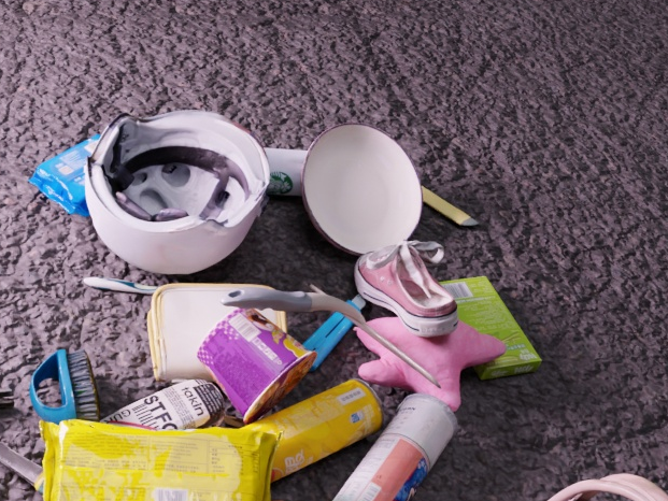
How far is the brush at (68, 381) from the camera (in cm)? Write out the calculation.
Edges: (59, 348), (59, 422)
True size across the line of sight ≈ 8.0 cm
Size in the image = 422 − 348 = 74 px
Focal length ≈ 990 px
Distance = focal length × true size / size in the image = 990 × 8.0 / 74 = 107.0 cm
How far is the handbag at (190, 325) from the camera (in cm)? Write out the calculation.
Edges: (145, 325), (287, 325)
True size across the line of sight ≈ 16.9 cm
Size in the image = 287 − 145 = 142 px
Distance = focal length × true size / size in the image = 990 × 16.9 / 142 = 117.8 cm
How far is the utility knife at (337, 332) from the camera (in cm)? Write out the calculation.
Edges: (366, 303), (310, 367)
True size across the line of sight ≈ 10.8 cm
Size in the image = √((366 − 310)² + (367 − 303)²) = 85 px
Distance = focal length × true size / size in the image = 990 × 10.8 / 85 = 125.8 cm
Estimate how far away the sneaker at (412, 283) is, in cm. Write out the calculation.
Edges: (359, 293), (450, 293)
True size across the line of sight ≈ 11.4 cm
Size in the image = 450 − 359 = 91 px
Distance = focal length × true size / size in the image = 990 × 11.4 / 91 = 124.0 cm
